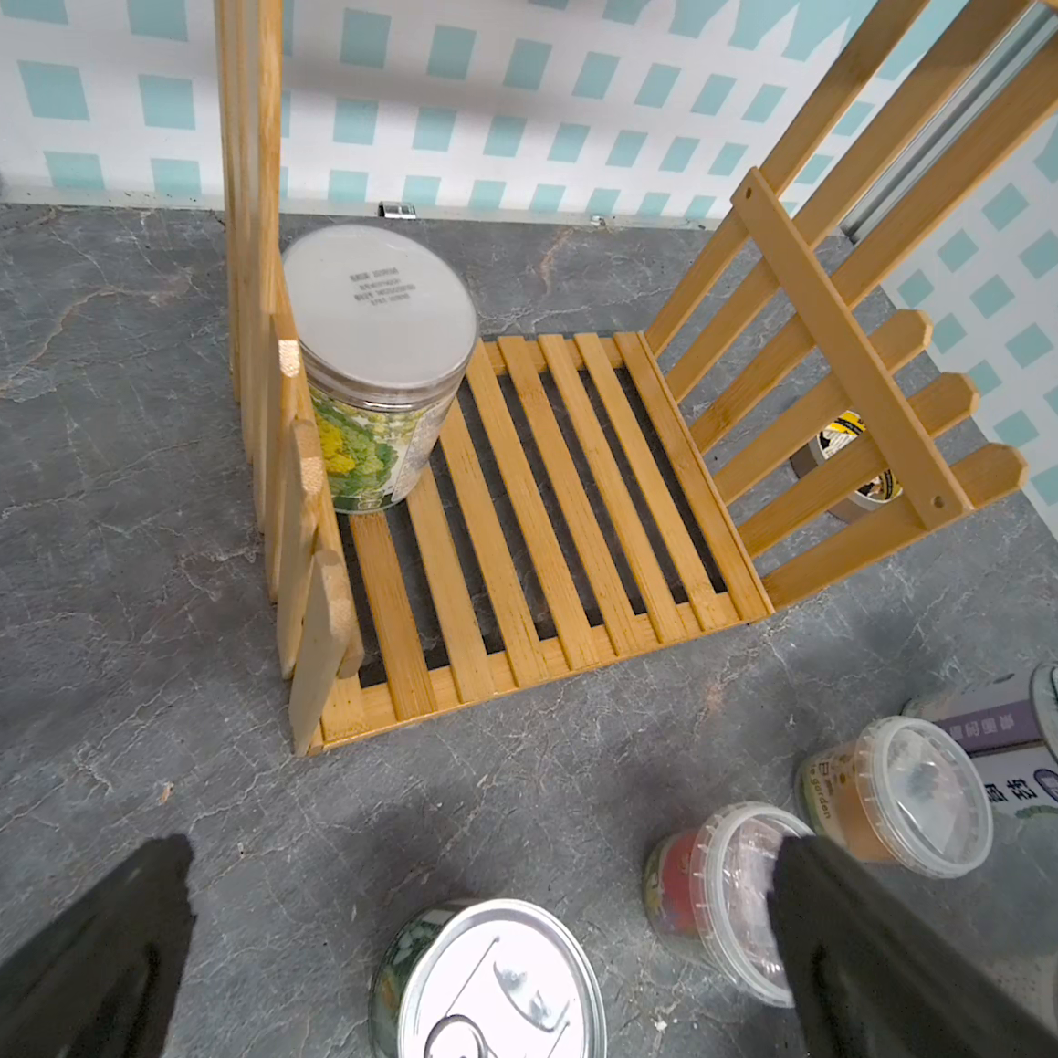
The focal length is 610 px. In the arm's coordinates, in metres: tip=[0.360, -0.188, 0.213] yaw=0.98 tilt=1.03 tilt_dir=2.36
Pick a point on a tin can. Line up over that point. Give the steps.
Tin can: pixel (1042, 728)
Spot straight below the gripper: (338, 902)
Gap right in the image ≈ 0.350 m
Gap up in the image ≈ 0.073 m
Image right, in the arm's axes = (cos(yaw), sin(yaw)) = (cos(0.98), sin(0.98)) = (0.557, 0.830)
Image up, in the arm's axes = (-sin(yaw), cos(yaw)) = (-0.830, 0.557)
Move = gap right × image right + gap up × image up = 0.350 × (0.557, 0.830) + 0.073 × (-0.830, 0.557) = (0.134, 0.331) m
New position = tip + move = (0.360, -0.188) + (0.134, 0.331) = (0.494, 0.143) m
Length of the move = √(0.134² + 0.331²) = 0.357 m
Lined up to begin with (within 0.02 m)? 0.357 ≥ 0.02, so no
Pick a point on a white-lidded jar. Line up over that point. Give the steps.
White-lidded jar: pixel (378, 298)
Spot straight below the gripper: (338, 902)
Gap right in the image ≈ -0.019 m, ignoring height (the point only appears right of the landing spot because of the viewpoint)
Gap up in the image ≈ 0.202 m
Image right, in the arm's axes = (cos(yaw), sin(yaw)) = (cos(0.98), sin(0.98)) = (0.557, 0.830)
Image up, in the arm's axes = (-sin(yaw), cos(yaw)) = (-0.830, 0.557)
Move = gap right × image right + gap up × image up = -0.019 × (0.557, 0.830) + 0.202 × (-0.830, 0.557) = (-0.178, 0.097) m
New position = tip + move = (0.360, -0.188) + (-0.178, 0.097) = (0.182, -0.091) m
Length of the move = √((-0.178)² + 0.097²) = 0.203 m
Lined up to begin with (within 0.02 m)? 0.203 ≥ 0.02, so no
